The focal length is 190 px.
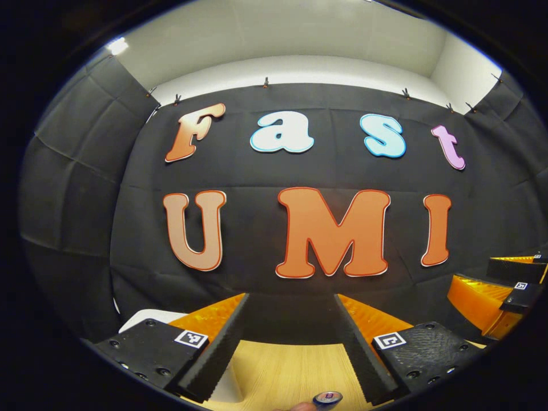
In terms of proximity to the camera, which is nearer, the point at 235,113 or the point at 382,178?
the point at 382,178

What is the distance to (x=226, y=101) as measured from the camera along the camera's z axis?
0.844m

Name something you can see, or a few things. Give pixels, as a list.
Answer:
- wooden table (284, 371)
- white bin (148, 318)
- pop can (328, 397)

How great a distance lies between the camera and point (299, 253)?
0.575 metres

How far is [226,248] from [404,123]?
3.202 feet

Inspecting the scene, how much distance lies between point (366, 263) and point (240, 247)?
1.444 feet

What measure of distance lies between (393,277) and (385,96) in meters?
0.976

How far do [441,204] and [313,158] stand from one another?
57.1 centimetres

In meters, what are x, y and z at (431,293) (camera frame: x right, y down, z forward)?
(0.620, 0.407, 0.441)

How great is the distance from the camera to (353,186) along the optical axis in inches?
23.28

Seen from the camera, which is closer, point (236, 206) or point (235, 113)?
point (236, 206)

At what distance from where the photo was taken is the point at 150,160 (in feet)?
2.590

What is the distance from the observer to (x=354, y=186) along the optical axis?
590 millimetres

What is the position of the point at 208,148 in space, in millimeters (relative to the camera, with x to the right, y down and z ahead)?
(-305, -295, 759)

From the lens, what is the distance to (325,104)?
708 millimetres

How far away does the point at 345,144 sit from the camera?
640mm

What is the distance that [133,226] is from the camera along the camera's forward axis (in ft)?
2.230

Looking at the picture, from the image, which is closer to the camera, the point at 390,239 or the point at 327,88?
the point at 390,239
